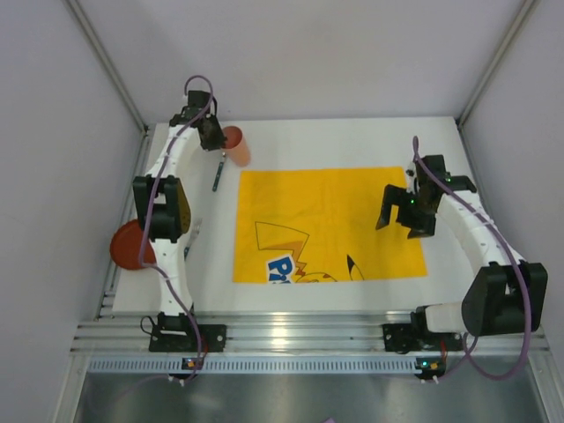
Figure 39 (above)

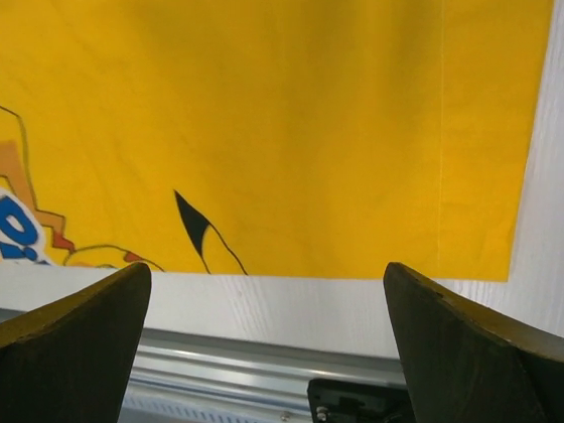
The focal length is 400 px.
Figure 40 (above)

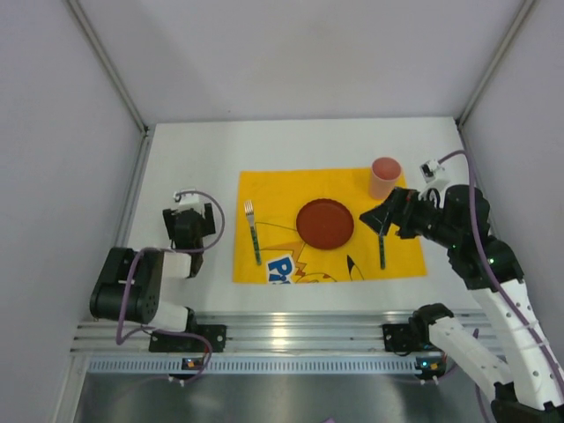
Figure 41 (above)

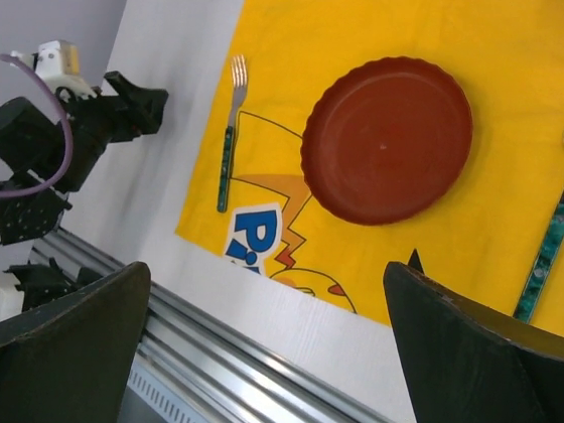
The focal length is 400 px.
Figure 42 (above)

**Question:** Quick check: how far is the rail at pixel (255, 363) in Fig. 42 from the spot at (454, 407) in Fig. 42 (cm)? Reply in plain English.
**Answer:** It comes to 39 cm.

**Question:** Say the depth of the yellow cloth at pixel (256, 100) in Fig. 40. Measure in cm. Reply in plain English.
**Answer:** It's 23 cm away.

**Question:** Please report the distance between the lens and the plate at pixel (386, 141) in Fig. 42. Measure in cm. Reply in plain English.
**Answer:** Depth: 41 cm.

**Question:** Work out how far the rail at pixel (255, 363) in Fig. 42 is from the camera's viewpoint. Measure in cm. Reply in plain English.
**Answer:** Approximately 46 cm.

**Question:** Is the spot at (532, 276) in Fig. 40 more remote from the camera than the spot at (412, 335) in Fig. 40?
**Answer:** Yep.

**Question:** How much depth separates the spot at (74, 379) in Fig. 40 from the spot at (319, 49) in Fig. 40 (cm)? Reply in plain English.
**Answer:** About 11 cm.

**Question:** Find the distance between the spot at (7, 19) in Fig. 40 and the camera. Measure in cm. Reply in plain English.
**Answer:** Estimated at 24 cm.

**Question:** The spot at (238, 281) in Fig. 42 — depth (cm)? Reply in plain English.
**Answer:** 49 cm from the camera.

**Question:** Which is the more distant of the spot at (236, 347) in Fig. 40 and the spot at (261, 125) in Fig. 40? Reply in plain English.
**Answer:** The farther one is the spot at (236, 347) in Fig. 40.

